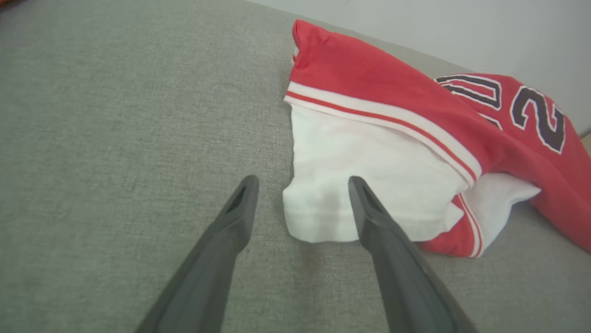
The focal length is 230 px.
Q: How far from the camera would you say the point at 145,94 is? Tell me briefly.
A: I'd estimate 15.3 centimeters.
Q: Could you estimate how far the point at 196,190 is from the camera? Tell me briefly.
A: 12.8 centimeters or so.
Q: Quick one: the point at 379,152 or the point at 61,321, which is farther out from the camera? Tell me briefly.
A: Looks like the point at 379,152.
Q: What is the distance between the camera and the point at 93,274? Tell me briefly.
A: Around 9.8 centimeters.
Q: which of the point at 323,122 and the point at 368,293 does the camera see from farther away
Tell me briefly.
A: That would be the point at 323,122.
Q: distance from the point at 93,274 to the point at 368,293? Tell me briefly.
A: Roughly 14.2 centimeters in a straight line.
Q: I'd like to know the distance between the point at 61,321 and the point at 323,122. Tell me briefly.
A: Estimated: 17.7 centimeters.
